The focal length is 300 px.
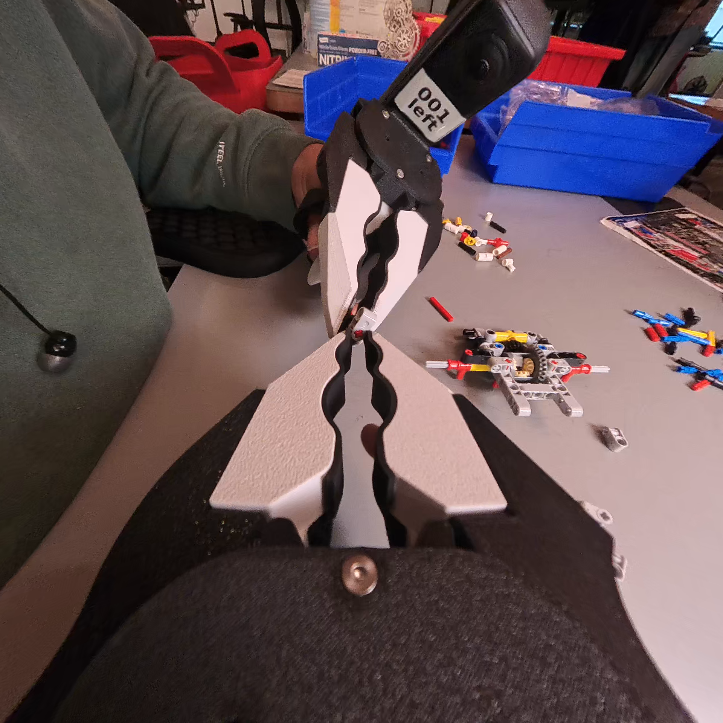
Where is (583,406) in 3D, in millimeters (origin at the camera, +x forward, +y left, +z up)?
(216, -158, -32)

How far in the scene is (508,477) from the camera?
69mm

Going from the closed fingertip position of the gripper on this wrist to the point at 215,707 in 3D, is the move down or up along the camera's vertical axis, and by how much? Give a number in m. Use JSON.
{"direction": "down", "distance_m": 0.057}

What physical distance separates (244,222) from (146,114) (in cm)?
11.8

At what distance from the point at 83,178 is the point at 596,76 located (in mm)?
946

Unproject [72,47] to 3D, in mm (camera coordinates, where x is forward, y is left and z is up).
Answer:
(222, 212, 231)

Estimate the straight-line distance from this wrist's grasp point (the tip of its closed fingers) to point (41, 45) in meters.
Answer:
0.239

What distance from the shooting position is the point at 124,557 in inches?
2.17

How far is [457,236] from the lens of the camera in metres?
0.360

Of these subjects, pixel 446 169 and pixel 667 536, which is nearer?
pixel 667 536

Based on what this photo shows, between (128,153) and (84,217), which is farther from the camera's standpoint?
(128,153)

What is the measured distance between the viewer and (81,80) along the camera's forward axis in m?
0.189

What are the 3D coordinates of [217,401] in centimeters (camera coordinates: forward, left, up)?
(19.5, 9.2, -2.6)

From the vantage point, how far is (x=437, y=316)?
26.5 cm

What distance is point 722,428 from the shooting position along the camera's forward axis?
0.212m

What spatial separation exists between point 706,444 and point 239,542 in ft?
0.965

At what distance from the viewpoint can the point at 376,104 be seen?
0.190 m

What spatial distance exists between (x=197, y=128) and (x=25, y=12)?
13.0 centimetres

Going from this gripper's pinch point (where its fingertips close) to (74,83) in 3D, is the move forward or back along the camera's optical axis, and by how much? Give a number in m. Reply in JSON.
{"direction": "forward", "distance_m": 0.031}

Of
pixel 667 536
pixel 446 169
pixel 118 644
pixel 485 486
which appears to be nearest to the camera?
pixel 118 644

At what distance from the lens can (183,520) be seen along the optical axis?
0.199 feet

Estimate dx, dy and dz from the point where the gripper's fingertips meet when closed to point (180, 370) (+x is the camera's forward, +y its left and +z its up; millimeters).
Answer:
(55, 124, -20)

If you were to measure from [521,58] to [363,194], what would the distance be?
95mm

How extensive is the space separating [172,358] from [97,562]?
4.78 inches

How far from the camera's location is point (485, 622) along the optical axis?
44 millimetres

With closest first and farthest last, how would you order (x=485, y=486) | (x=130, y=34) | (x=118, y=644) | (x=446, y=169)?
(x=118, y=644) < (x=485, y=486) < (x=130, y=34) < (x=446, y=169)

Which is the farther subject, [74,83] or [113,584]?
[74,83]
